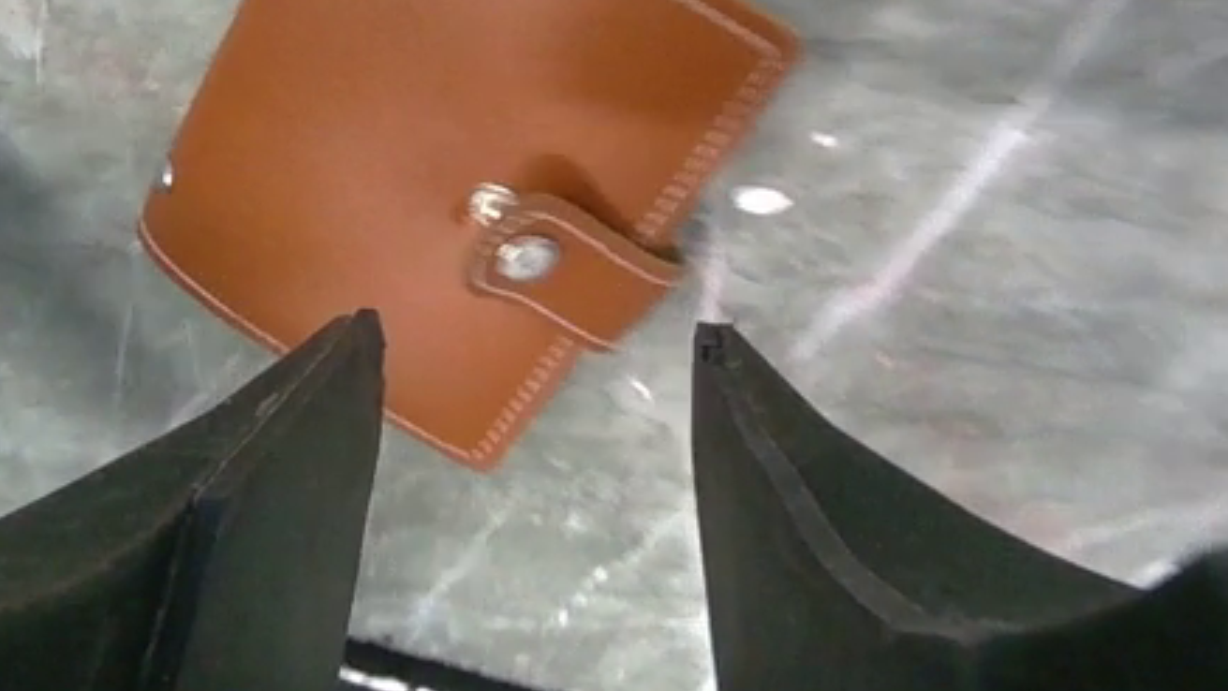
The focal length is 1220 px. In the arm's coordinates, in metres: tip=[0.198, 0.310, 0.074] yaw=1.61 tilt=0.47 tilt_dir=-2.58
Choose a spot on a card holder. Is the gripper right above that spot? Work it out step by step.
Card holder: at (490, 82)
Where the gripper would land: (620, 165)
Gap right in the picture ~ -0.022 m
Gap up in the picture ~ 0.012 m
Picture right, in the arm's axes = (cos(yaw), sin(yaw)) = (cos(1.61), sin(1.61)) = (-0.039, 0.999)
Picture up, in the arm's axes = (-sin(yaw), cos(yaw)) = (-0.999, -0.039)
Move = gap right * picture right + gap up * picture up = -0.022 * (-0.039, 0.999) + 0.012 * (-0.999, -0.039) = (-0.011, -0.022) m
Goal = tip + move = (0.198, 0.310) + (-0.011, -0.022) = (0.187, 0.288) m
Length of the move = sqrt((-0.011)**2 + (-0.022)**2) = 0.025 m
Lined up (within 0.02 m)? 0.025 >= 0.02, so no
